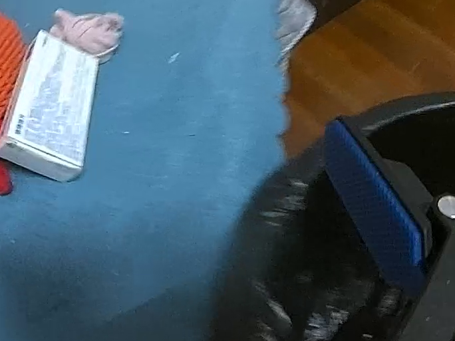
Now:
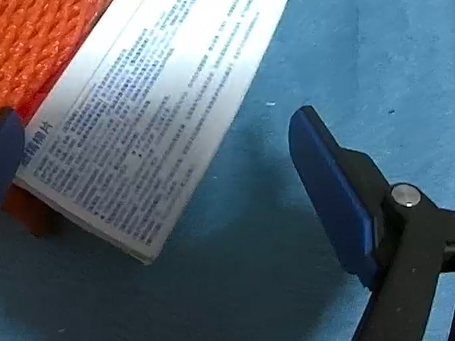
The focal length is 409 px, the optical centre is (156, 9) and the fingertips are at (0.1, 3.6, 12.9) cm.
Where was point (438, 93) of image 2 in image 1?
[222, 126]
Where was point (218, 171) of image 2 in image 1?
[92, 151]
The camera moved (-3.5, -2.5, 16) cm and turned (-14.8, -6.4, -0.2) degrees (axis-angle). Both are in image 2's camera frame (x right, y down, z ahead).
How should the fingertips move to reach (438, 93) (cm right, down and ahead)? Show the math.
In image 1: (222, 126)
Lens distortion: too large to triangulate
Depth by eye ≈ 14.0 cm
Right of the camera ≈ 12.0 cm
Down from the camera ≈ 3.5 cm
From the fingertips = (right, down, depth) - fingertips = (12.0, 3.5, 14.0) - (0.1, 3.6, 12.9) = (11.9, -0.1, 1.1) cm
Would the fingertips close on that exact spot? no
